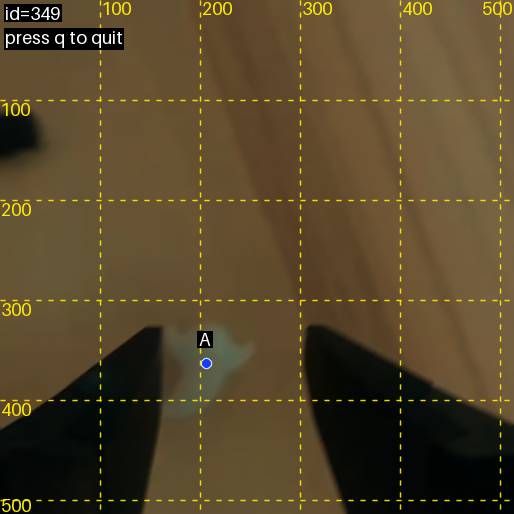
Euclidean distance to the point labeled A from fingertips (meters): 0.05
